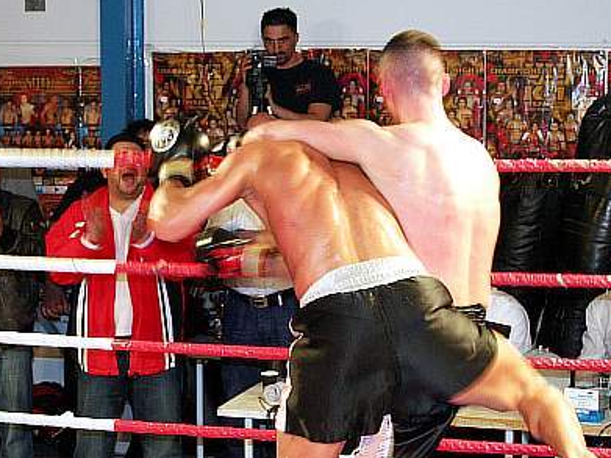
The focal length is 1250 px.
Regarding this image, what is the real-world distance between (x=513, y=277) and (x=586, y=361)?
0.78 feet

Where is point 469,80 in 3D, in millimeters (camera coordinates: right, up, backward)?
(785, 710, -5921)

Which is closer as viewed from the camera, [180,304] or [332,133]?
[332,133]

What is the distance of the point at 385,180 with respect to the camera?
2.30 metres

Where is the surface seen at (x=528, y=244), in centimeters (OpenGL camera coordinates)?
(96, -7, -531)

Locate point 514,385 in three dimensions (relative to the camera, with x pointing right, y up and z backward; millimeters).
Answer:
(378, -282, -2244)

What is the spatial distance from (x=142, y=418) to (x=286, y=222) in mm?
2433

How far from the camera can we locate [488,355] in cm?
223

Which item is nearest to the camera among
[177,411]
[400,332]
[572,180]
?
[400,332]

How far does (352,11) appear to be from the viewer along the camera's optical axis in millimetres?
6000

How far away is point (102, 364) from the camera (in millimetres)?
4340

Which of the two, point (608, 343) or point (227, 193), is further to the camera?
point (608, 343)

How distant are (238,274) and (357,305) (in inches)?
18.3

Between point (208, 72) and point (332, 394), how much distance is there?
13.6 feet

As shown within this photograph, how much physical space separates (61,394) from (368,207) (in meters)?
3.75

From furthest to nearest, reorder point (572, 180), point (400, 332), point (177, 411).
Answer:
point (572, 180)
point (177, 411)
point (400, 332)

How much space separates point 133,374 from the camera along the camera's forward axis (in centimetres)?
440

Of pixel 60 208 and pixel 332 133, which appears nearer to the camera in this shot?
pixel 332 133

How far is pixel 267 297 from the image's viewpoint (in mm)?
4872

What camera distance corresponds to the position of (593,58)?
5772 millimetres

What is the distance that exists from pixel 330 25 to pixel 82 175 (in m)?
1.41

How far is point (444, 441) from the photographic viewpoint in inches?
106

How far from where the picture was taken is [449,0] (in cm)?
590
